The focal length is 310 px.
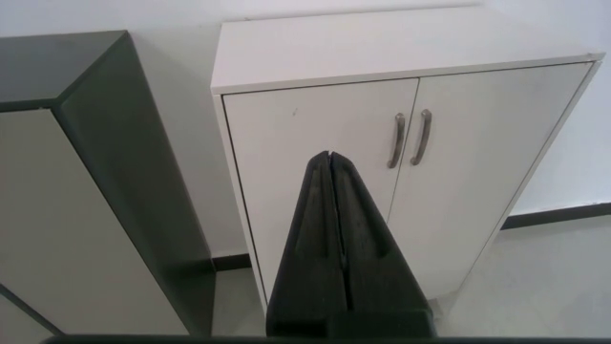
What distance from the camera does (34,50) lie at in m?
0.510

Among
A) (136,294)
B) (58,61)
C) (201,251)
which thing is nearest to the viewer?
(58,61)

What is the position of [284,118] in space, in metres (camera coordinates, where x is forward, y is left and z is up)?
(0.452, 0.028, 0.082)

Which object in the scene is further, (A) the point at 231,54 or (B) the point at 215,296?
(B) the point at 215,296

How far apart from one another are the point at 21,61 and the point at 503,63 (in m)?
0.740

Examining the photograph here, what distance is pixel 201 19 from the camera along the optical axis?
1.991 feet

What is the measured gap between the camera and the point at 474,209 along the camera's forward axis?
0.708 metres

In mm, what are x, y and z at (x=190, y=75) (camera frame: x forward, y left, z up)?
(672, 245, 216)

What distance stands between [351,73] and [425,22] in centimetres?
25.8

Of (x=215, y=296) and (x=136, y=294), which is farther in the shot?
(x=215, y=296)

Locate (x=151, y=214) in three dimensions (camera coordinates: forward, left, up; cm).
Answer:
(59.6, 29.2, -7.3)

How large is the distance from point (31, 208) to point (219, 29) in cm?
44.6

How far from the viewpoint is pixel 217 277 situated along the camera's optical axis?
1.066m

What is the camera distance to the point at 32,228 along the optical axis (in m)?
0.497

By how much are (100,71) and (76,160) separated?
0.488ft

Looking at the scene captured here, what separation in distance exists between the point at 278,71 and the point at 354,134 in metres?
0.149

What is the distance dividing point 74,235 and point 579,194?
162.7 cm

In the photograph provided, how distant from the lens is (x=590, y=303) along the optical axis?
106.3cm

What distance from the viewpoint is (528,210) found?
1251 mm

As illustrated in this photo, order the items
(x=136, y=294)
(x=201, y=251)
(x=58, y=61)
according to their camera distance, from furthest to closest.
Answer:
(x=201, y=251) → (x=136, y=294) → (x=58, y=61)

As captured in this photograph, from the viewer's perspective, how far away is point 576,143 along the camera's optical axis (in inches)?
40.22

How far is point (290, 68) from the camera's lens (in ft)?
1.527
